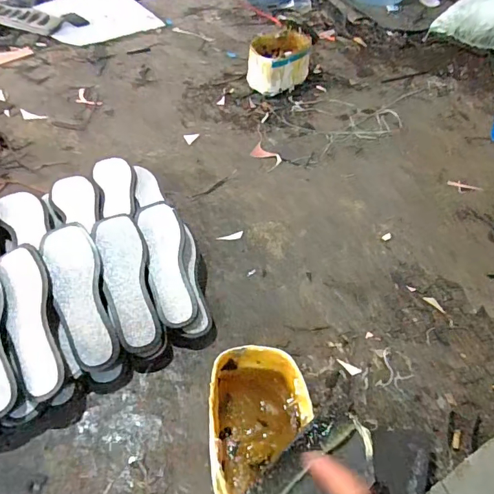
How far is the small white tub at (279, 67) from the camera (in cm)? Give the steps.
Edge pixels: (276, 32), (276, 95)
Actual size ≈ 18.4 cm
Size in the image = 95 - 32 = 63 px
Focal length ≈ 430 px
Distance from the camera = focal length × actual size / size in the image = 430 × 18.4 / 63 = 125.6 cm
